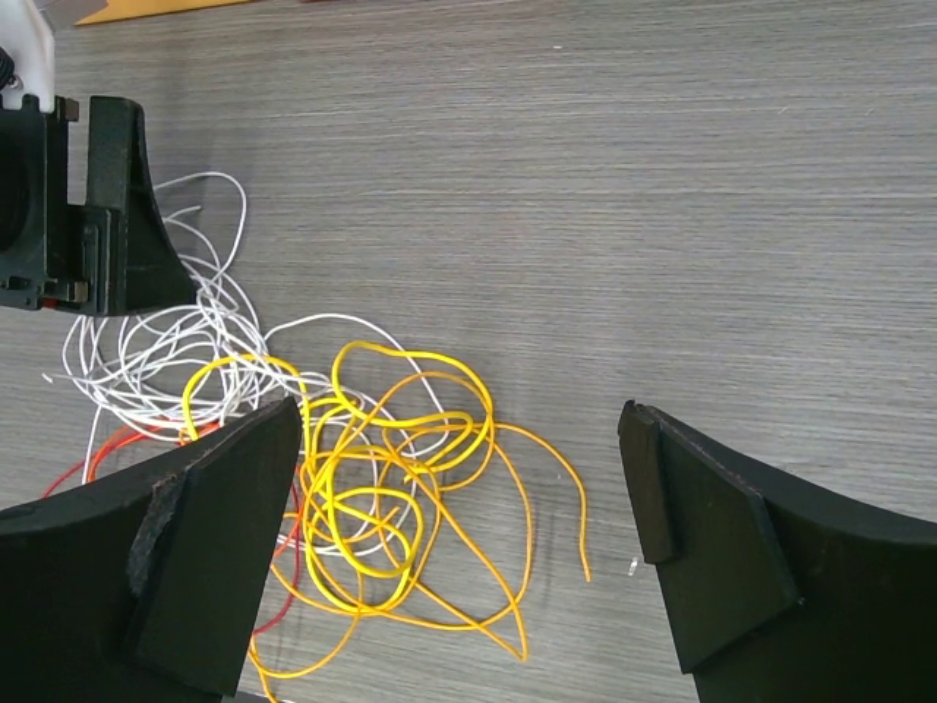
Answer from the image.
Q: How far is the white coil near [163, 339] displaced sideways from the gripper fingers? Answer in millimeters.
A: Left 185 millimetres
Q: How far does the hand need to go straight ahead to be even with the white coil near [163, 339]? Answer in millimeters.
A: 144 millimetres
